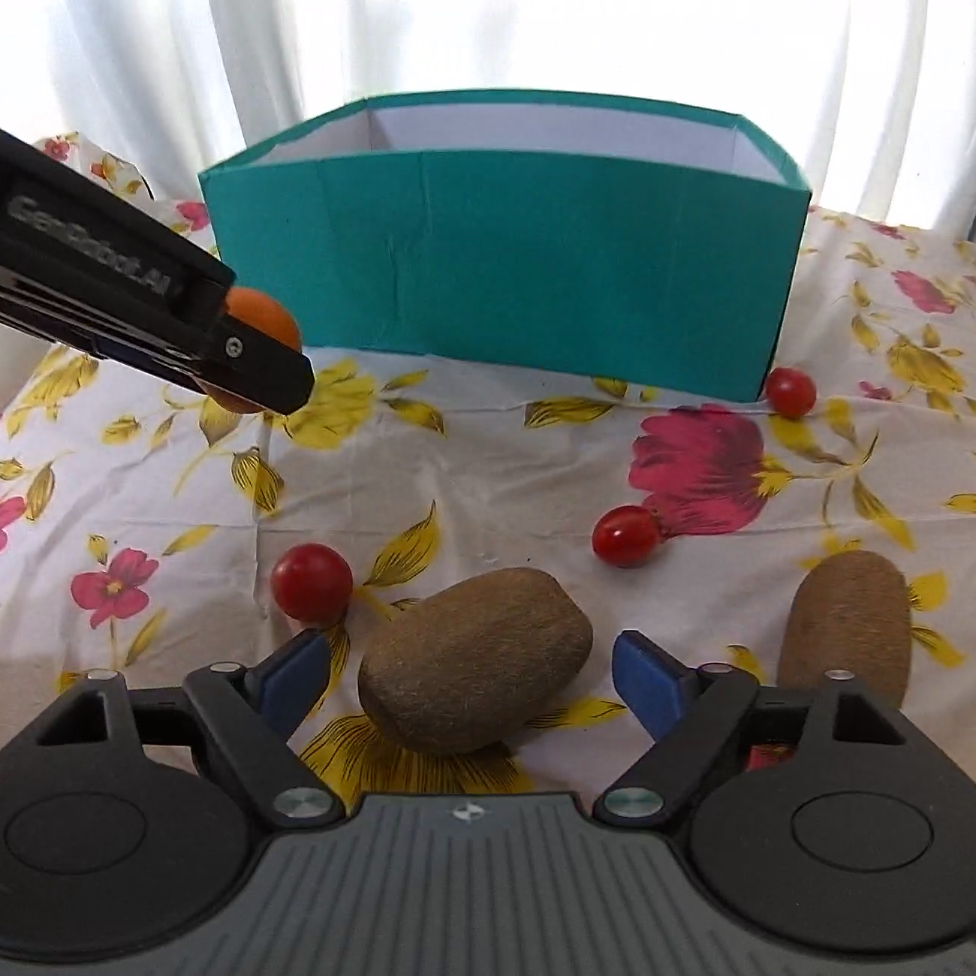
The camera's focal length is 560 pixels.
In a smallest-to-largest lineup, would putting the teal box @ x=566, y=232 after the brown fuzzy fruit @ x=470, y=662 be a mistake?
Answer:
no
If a scanner read the photo column by column starting from the right, which would it reach first: the brown fuzzy fruit @ x=470, y=662 or the tomato @ x=311, y=577?
Answer:
the brown fuzzy fruit
Which direction should the tomato @ x=311, y=577 be nudged, right or left, to bring it sideways toward the brown fuzzy fruit @ x=470, y=662 in the picture?
Answer:
right
